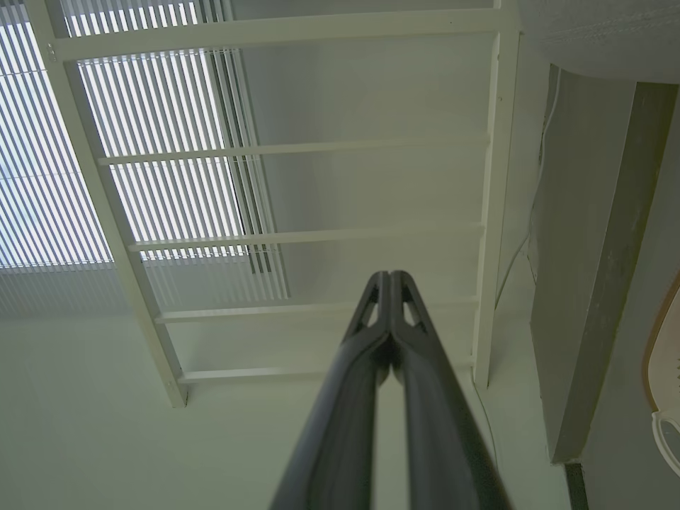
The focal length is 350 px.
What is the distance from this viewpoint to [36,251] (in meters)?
1.245

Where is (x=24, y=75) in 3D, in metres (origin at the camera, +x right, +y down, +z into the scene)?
(-0.868, -0.495, 1.000)

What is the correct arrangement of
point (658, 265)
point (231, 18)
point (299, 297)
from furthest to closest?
1. point (299, 297)
2. point (231, 18)
3. point (658, 265)

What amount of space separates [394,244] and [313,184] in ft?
0.969

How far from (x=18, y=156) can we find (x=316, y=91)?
0.938 m

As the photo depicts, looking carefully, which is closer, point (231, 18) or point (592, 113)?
point (592, 113)

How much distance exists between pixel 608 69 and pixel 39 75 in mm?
1319

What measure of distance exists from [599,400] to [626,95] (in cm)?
66.3

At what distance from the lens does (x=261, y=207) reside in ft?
3.383

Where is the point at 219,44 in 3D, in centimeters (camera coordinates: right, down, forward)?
(-22.0, -38.6, 65.1)

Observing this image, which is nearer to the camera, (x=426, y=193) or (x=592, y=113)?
(x=592, y=113)

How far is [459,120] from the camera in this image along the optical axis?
0.900m

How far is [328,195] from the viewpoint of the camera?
3.361ft

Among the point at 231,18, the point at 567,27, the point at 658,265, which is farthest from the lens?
the point at 231,18

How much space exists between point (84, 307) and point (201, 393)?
570 mm

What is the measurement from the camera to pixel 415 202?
3.294ft

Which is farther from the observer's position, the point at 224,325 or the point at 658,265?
the point at 224,325

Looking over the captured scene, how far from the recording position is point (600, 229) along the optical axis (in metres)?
0.597

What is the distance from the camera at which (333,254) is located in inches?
42.62

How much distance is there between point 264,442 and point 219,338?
1.082 ft

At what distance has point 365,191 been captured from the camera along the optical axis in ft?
3.306

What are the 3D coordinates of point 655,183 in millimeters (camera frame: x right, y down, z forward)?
(548, -125, 533)

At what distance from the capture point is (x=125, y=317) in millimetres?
1212
